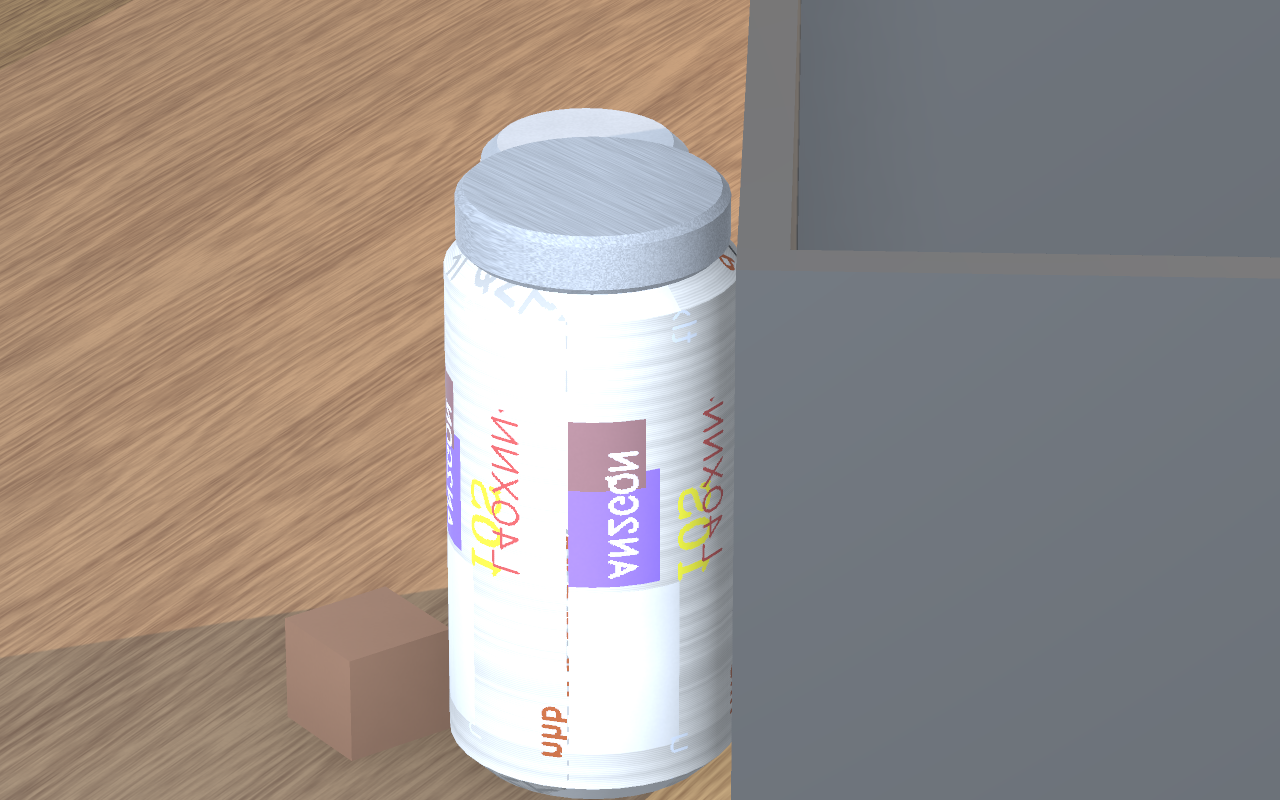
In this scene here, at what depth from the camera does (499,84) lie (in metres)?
1.858

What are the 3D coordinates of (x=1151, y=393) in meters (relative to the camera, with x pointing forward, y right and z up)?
(1.176, 0.105, 0.001)

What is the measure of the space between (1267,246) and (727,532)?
170mm

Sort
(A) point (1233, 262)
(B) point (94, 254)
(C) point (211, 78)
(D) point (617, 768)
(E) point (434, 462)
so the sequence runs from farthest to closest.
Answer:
1. (C) point (211, 78)
2. (B) point (94, 254)
3. (E) point (434, 462)
4. (D) point (617, 768)
5. (A) point (1233, 262)

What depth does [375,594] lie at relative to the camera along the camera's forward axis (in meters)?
1.462

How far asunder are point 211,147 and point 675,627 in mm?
452

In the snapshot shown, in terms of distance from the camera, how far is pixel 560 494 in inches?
54.38

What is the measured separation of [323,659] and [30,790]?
0.080 metres

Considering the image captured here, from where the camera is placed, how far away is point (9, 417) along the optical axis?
162.6 cm

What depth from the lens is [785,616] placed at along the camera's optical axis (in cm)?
120.0

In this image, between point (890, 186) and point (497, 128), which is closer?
point (890, 186)

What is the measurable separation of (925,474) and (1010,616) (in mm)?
37

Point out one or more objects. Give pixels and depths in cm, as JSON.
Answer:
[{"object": "jar", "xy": [590, 465], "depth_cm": 137.7}]

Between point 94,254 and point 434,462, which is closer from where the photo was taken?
point 434,462

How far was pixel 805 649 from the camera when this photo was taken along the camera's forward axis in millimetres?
1203

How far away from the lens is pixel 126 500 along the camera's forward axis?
1577 millimetres

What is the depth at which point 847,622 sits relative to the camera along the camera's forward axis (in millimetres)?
1200

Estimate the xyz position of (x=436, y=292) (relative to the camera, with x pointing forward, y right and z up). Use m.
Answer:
(1.706, -0.060, 0.032)
